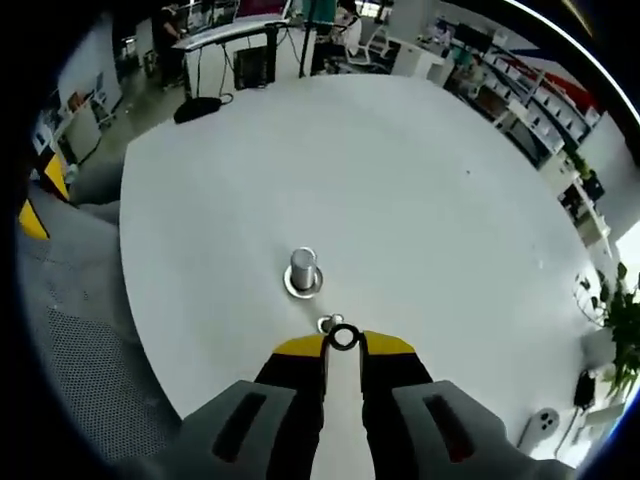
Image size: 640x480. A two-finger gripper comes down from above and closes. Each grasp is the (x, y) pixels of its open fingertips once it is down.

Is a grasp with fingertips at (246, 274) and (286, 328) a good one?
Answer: No

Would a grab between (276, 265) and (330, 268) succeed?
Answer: Yes

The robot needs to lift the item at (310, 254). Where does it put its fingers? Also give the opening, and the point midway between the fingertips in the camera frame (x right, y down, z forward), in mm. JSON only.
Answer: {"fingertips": [[279, 270], [327, 276]], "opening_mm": 40, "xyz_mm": [-27, 27, 173]}

